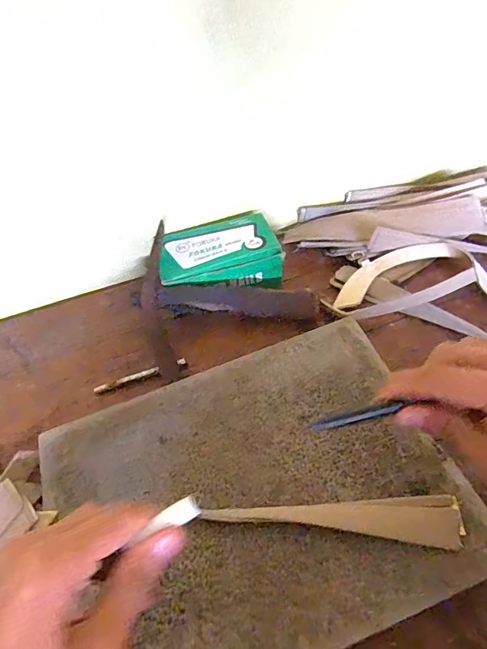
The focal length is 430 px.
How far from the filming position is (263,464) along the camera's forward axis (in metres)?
0.329

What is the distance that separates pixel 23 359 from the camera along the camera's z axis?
1.387 ft

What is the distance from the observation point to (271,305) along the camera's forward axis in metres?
0.416

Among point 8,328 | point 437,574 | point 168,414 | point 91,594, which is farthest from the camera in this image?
point 8,328

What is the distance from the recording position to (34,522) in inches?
12.16

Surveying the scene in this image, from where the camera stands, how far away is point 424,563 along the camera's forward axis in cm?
28.0

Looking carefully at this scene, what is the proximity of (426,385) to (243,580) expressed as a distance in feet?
0.578

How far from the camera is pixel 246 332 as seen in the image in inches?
16.34

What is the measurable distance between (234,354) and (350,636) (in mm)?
232

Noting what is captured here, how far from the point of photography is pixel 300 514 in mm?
301

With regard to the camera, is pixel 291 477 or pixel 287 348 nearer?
pixel 291 477

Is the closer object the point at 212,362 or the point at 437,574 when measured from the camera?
the point at 437,574

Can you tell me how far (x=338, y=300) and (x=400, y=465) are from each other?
17.0 cm

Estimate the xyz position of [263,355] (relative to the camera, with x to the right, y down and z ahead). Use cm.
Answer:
(1.8, 2.8, 38.2)

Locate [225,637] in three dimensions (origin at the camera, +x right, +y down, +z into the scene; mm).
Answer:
(-11, 192, 264)

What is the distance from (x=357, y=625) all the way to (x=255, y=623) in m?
0.063

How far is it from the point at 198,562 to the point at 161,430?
4.01 inches

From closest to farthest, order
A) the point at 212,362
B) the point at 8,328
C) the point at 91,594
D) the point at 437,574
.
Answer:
the point at 91,594 < the point at 437,574 < the point at 212,362 < the point at 8,328

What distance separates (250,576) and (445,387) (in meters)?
0.178

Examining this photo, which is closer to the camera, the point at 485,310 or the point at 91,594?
the point at 91,594

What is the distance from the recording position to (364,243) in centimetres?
45.4

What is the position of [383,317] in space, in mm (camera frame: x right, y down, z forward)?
(135, -6, 415)

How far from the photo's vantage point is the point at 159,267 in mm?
416
